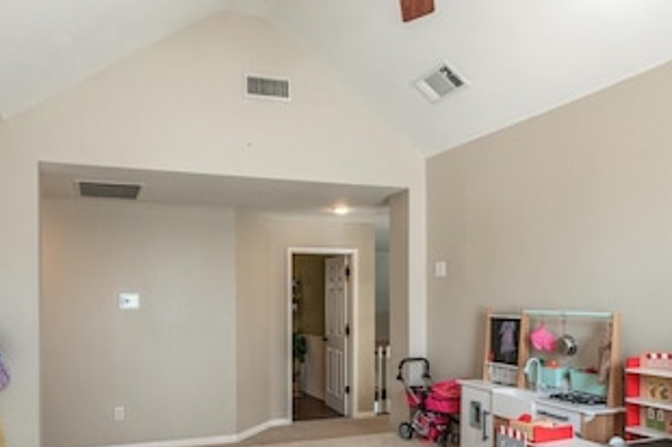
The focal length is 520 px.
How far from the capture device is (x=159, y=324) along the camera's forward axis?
4893 mm

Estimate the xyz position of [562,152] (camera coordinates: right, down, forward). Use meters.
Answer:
(1.39, -0.40, 3.63)

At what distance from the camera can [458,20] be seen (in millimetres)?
3542

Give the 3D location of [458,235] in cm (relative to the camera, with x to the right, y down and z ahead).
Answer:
(95, 14, 440)

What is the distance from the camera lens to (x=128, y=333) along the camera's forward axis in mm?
4758

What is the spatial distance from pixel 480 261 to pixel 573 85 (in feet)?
4.32

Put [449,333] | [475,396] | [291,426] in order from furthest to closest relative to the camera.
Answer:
[291,426]
[449,333]
[475,396]

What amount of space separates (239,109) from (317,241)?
2451 mm

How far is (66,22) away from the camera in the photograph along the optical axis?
293cm

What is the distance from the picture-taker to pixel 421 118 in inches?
176

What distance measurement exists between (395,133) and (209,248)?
2075 mm

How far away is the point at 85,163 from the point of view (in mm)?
3602

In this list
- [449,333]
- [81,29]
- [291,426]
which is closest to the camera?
[81,29]

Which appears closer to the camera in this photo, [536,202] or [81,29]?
[81,29]

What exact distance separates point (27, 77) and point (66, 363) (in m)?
2.61

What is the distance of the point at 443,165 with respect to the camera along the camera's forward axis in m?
4.64

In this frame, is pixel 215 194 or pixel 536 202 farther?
pixel 215 194

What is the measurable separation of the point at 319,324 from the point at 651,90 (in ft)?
16.8

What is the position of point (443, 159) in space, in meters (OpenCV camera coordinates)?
(0.85, -0.48, 4.65)

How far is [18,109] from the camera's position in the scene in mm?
3475

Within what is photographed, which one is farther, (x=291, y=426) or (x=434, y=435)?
(x=291, y=426)

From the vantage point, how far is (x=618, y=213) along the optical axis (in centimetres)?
327

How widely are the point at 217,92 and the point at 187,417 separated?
3.08 meters
